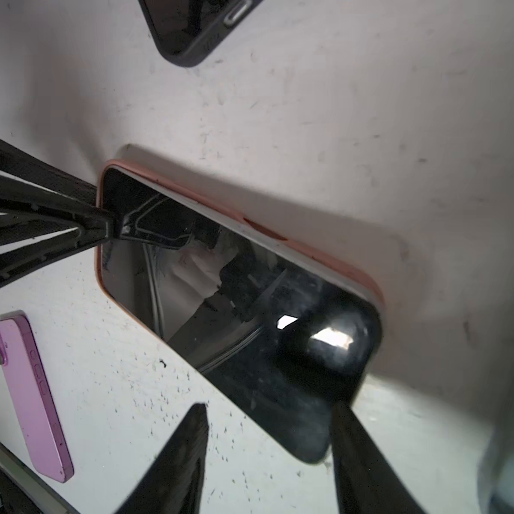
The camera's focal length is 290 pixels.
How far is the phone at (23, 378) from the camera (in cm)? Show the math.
Actual size ≈ 14.5 cm
Edge pixels: (5, 319), (55, 479)
Apparent size = sqrt((55 - 5)^2 + (479 - 319)^2) = 168 px
Depth = focal length * actual size / apparent size = 290 * 14.5 / 168 = 25.0 cm
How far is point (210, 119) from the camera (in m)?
0.12
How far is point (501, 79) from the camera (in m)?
0.07
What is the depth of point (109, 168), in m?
0.14
